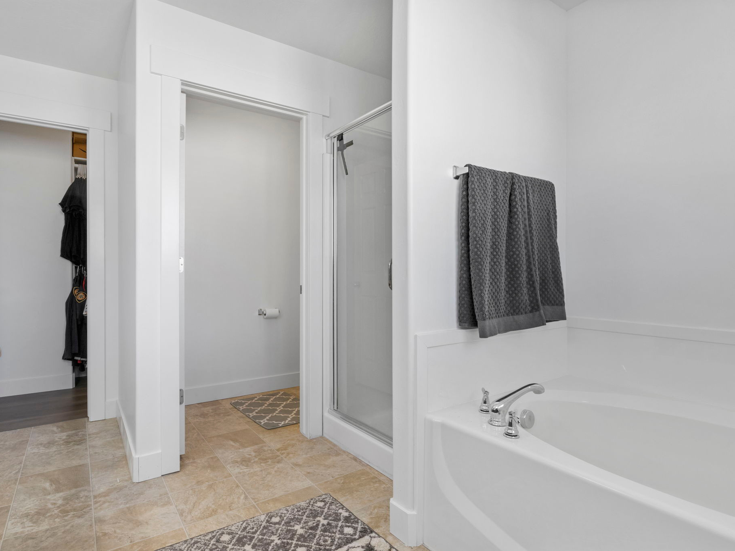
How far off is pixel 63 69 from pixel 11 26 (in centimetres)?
49

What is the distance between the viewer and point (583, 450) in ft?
6.13

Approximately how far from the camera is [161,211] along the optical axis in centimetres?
217

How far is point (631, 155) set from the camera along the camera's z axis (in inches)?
81.1

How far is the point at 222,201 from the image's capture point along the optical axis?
3.47 metres

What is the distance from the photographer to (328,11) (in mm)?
2276

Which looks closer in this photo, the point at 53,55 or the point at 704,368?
the point at 704,368

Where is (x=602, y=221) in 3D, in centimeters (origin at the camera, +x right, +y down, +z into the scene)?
(111, -26, 217)

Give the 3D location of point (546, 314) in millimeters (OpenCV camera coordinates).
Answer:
(808, 179, 2069)

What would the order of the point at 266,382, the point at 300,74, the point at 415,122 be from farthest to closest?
1. the point at 266,382
2. the point at 300,74
3. the point at 415,122

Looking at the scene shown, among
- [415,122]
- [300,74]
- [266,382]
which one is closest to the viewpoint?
[415,122]

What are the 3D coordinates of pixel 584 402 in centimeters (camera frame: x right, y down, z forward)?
(91, 53, 191)

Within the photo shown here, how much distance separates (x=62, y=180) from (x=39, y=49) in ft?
4.54

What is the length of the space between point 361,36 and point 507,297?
5.51 ft

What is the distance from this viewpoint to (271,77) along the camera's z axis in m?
2.52

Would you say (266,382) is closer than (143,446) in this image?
No

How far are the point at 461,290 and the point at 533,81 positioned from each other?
43.6 inches

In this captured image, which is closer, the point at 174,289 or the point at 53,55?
the point at 174,289

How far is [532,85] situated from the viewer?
6.95 ft

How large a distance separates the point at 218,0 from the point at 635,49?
1.94 m

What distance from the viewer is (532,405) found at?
188 cm

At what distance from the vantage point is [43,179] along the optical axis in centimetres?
362

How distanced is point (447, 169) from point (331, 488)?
148 centimetres
